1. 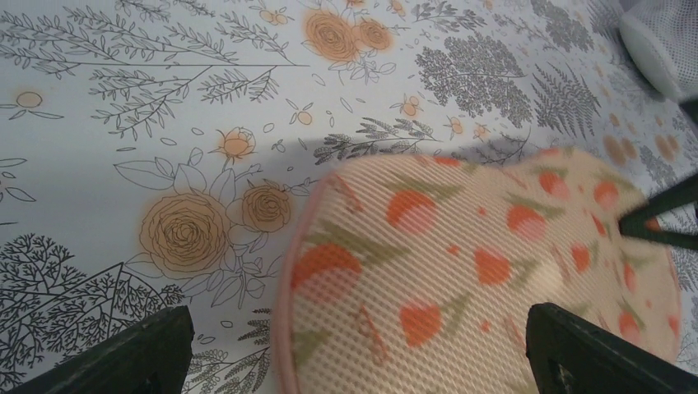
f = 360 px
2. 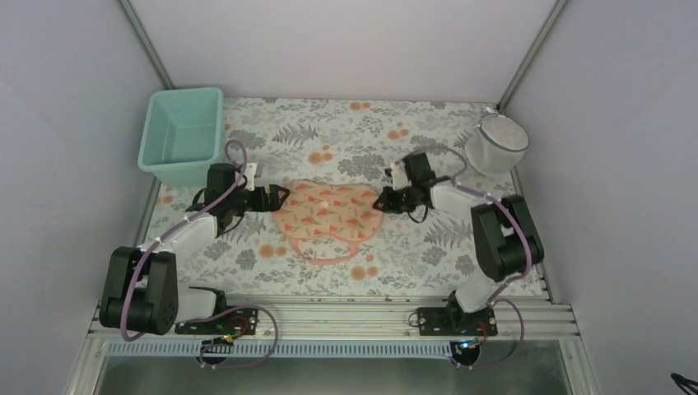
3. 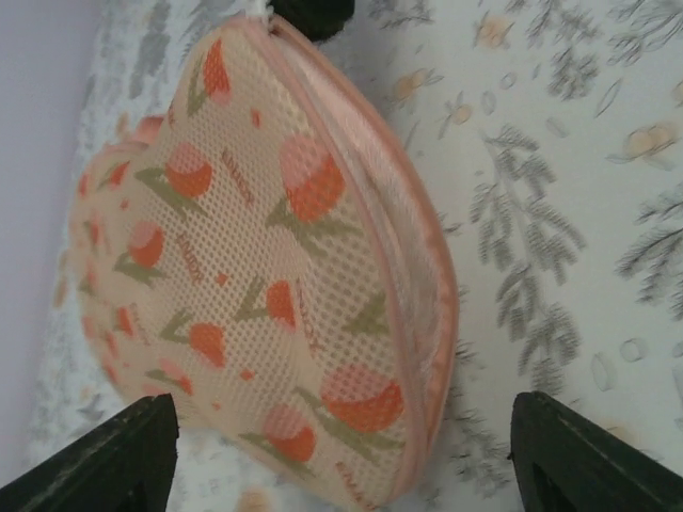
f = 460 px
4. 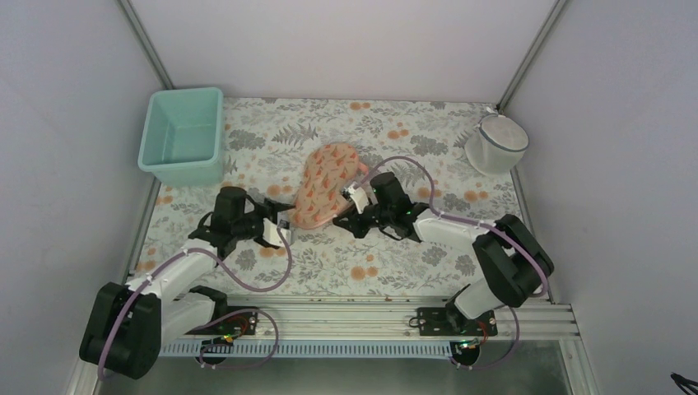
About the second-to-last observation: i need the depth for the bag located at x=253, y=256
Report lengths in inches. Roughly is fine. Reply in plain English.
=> 7 inches, roughly.
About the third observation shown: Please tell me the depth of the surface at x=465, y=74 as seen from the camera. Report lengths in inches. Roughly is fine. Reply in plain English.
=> Around 8 inches.
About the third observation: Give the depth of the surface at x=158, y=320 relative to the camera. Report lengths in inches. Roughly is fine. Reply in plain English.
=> Around 8 inches.
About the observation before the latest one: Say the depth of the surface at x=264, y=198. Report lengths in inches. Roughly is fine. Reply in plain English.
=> The depth is 6 inches.
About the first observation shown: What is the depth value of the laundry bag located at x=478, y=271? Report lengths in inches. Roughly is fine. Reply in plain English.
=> The laundry bag located at x=478, y=271 sits about 7 inches away.
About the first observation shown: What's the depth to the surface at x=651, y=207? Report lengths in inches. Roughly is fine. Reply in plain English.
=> Depth: 11 inches.
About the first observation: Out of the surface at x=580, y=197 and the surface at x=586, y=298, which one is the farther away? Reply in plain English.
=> I'd go with the surface at x=580, y=197.
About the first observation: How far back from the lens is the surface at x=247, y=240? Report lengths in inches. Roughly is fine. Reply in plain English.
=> I'd say 7 inches.
